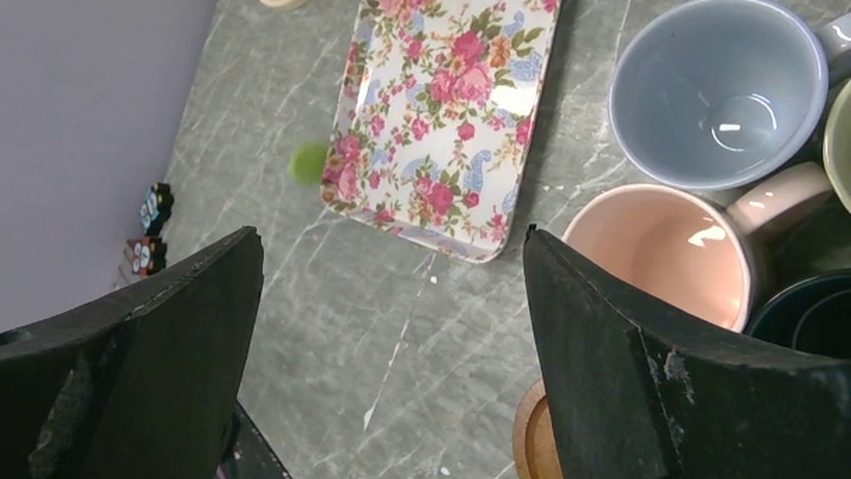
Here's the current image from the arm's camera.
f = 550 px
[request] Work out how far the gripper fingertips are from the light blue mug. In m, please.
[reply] 0.220 metres
